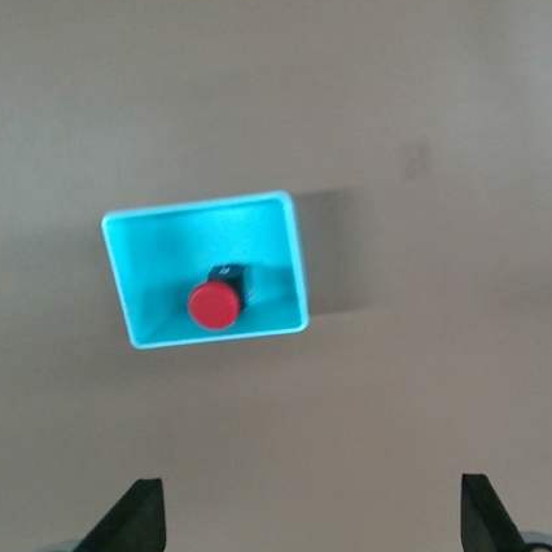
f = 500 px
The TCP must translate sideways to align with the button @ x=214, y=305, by 0.09 m to the left.
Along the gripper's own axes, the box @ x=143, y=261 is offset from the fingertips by 0.16 m to the left, 0.07 m up and 0.27 m forward.
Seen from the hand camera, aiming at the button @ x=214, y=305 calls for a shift up.
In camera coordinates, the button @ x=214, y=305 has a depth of 0.39 m.
